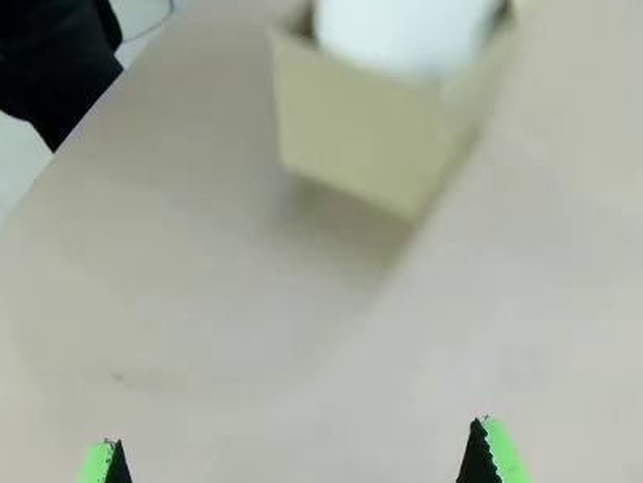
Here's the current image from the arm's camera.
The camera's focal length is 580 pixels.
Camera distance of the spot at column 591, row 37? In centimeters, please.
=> 50.0 cm
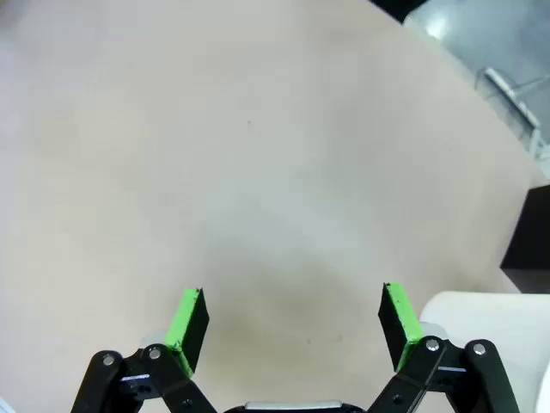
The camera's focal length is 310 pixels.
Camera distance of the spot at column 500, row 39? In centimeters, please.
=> 135.8 cm
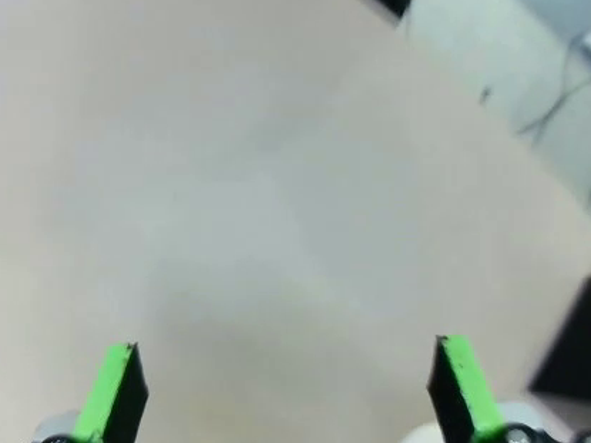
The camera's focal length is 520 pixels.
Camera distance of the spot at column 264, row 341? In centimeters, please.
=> 32.9 cm
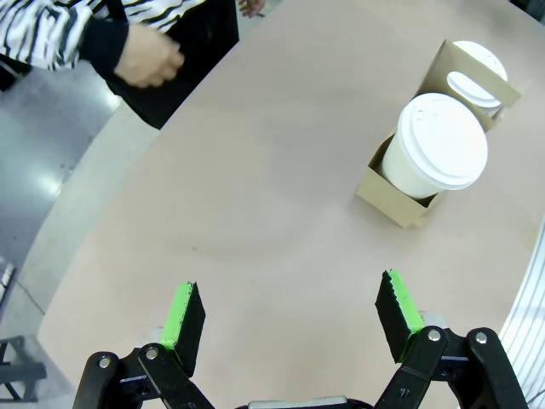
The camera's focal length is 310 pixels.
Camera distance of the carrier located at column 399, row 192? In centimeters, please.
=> 32.9 cm
